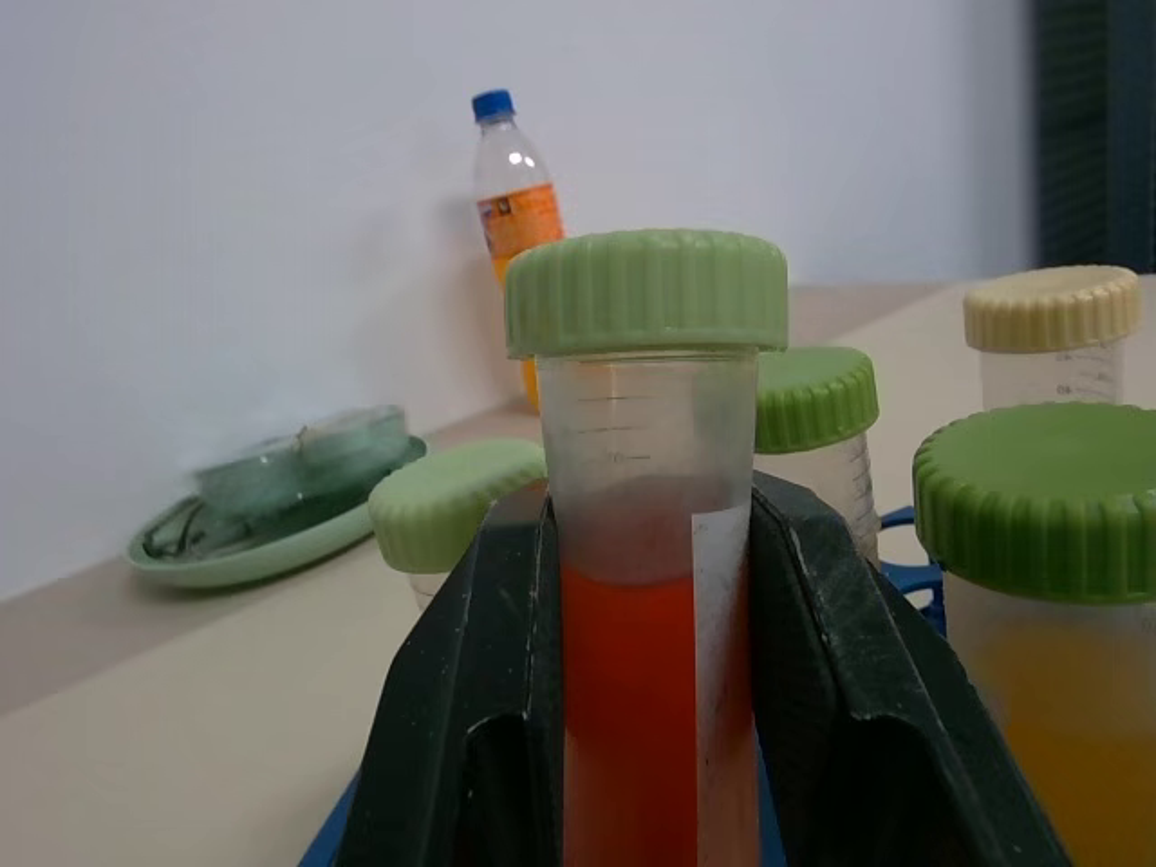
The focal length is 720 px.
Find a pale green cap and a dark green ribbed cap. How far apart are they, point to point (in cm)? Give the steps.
Pale green cap: at (427, 510), depth ≈ 12.5 cm
Dark green ribbed cap: at (1034, 495), depth ≈ 8.6 cm
Offset across the image ≈ 8.1 cm
Depth offset = 12.5 - 8.6 = 3.9 cm
Distance = √(offset across the image² + depth offset²) = √(8.1² + 3.9²) = 9.0 cm
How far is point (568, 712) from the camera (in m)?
0.082
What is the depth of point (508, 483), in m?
0.127
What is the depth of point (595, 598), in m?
0.079
